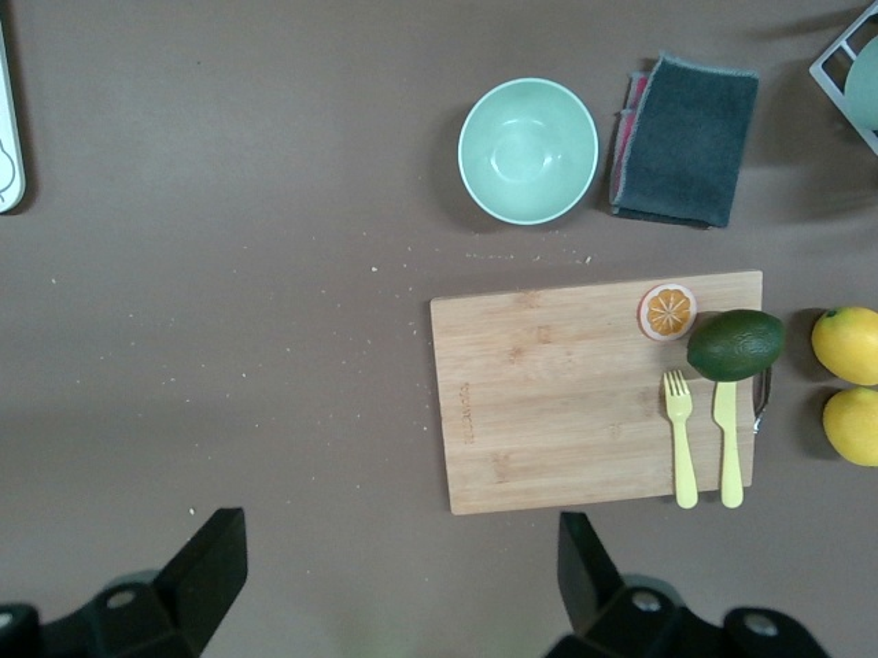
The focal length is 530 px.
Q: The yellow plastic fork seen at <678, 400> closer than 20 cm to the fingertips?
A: No.
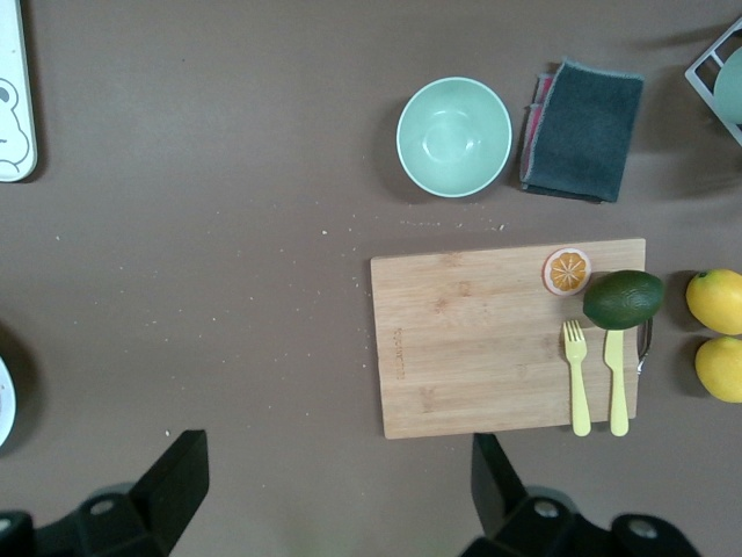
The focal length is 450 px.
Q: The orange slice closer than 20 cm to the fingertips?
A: No.
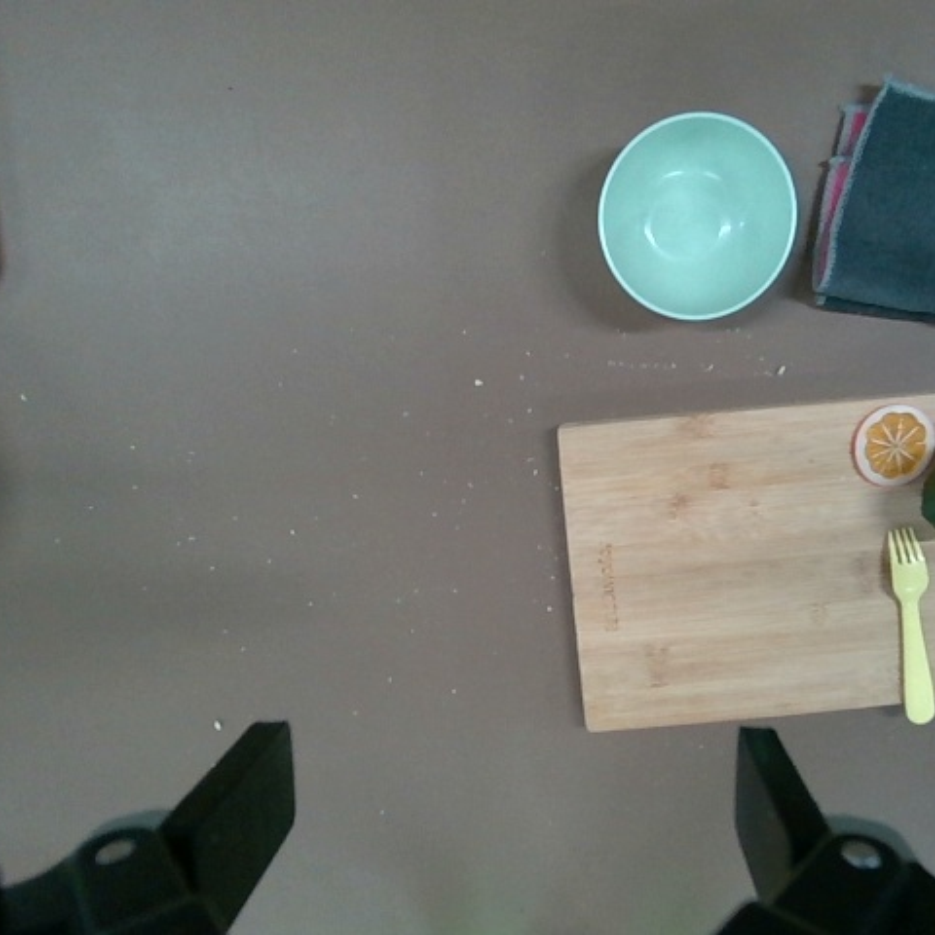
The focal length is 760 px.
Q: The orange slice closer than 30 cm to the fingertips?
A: No.
